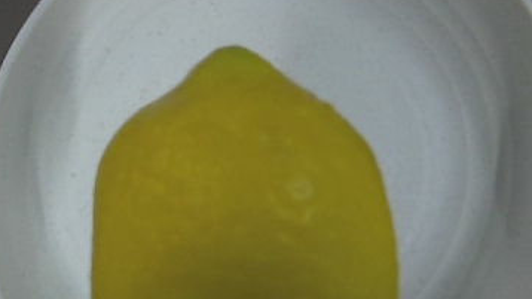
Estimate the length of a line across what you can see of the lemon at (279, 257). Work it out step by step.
Real size: about 5.6 cm
Edges: (92, 257), (396, 257)
Apparent size = 396 - 92 = 304 px
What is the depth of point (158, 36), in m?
0.234
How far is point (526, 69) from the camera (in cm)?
23.2
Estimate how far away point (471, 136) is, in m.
0.247
